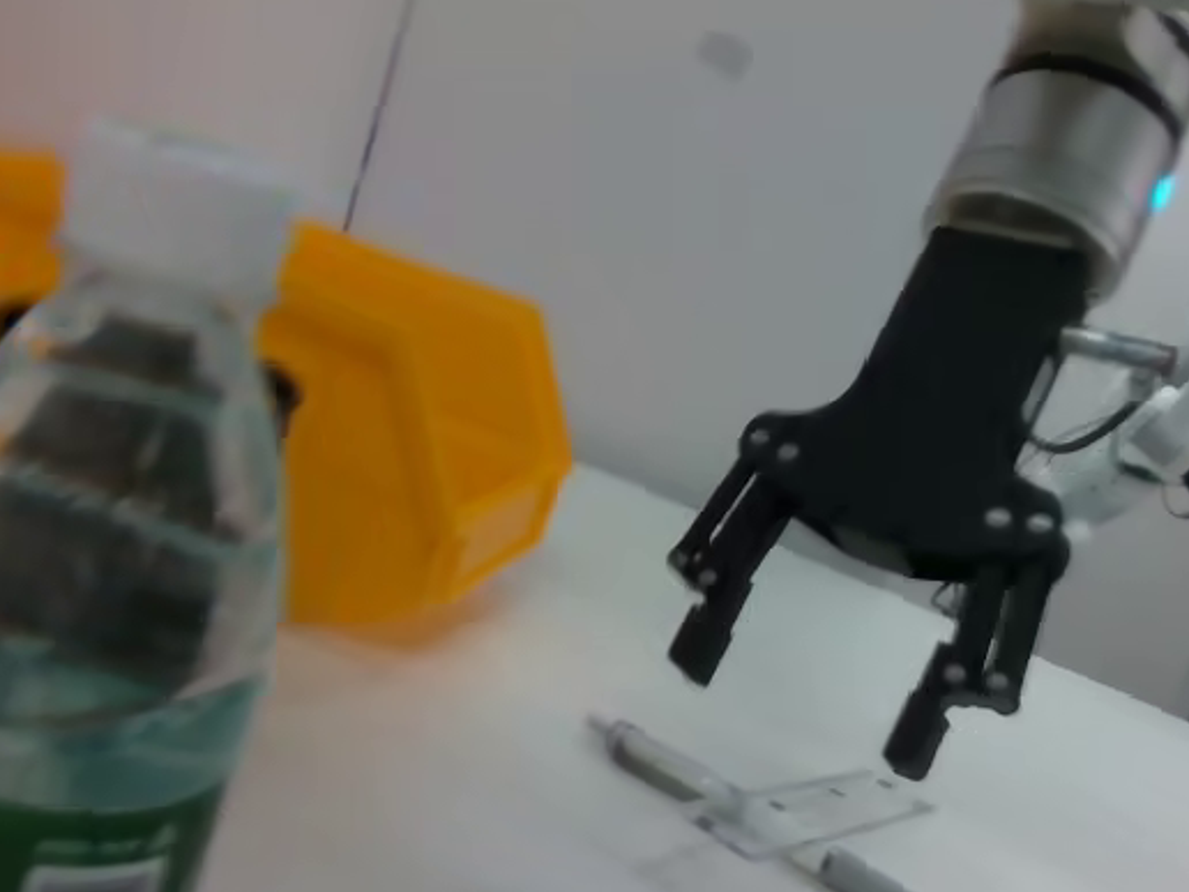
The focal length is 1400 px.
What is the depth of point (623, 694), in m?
0.540
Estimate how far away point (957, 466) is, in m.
0.390
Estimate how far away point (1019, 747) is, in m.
0.638
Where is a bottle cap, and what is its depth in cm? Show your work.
Pixel: (169, 206)
Edge pixels: (159, 278), (198, 140)
Size in the image = sqrt((198 - 159)**2 + (278 - 140)**2) = 143 px
True size ~ 2.1 cm
Depth = focal length * true size / size in the image = 1400 * 2.1 / 143 = 20.6 cm
